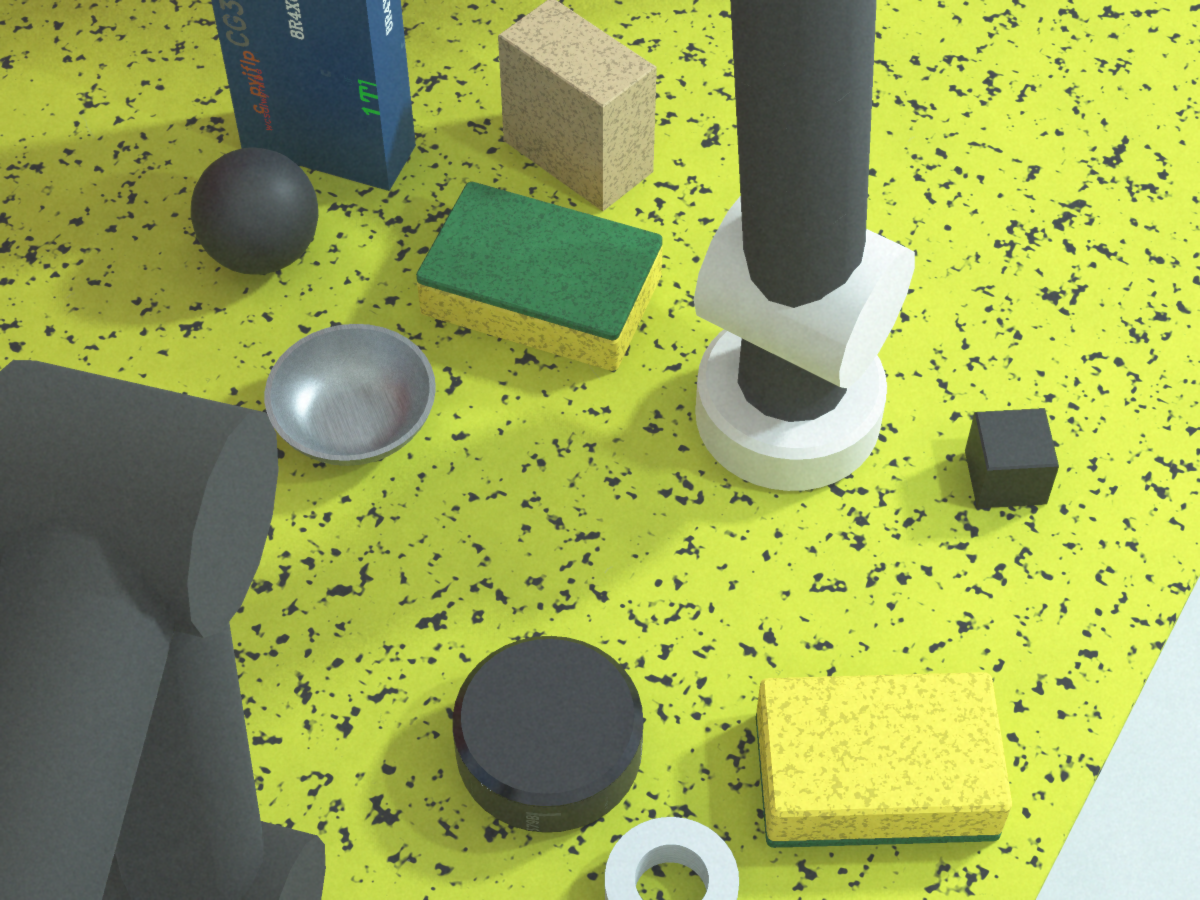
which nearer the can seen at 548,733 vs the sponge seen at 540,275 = the can
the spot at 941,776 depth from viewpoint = 893 millimeters
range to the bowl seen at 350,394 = 1051 millimeters
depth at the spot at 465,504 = 1017 millimeters
